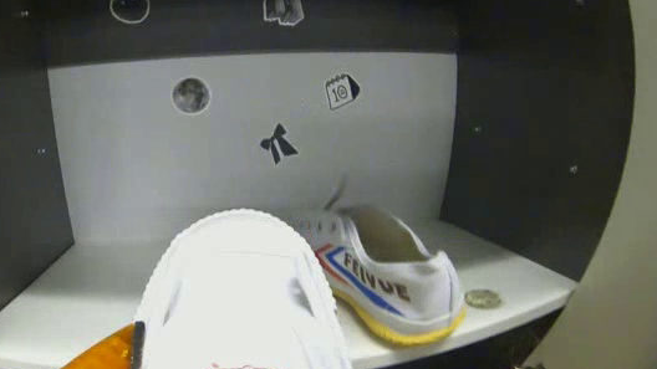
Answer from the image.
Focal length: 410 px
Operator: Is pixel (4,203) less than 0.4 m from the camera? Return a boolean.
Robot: True
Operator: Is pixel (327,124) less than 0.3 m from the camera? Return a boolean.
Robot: False
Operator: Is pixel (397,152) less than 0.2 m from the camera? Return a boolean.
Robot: False
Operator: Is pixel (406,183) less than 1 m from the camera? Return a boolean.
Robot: True
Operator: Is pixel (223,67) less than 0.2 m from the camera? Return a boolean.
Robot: False
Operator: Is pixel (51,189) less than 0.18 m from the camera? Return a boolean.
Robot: False
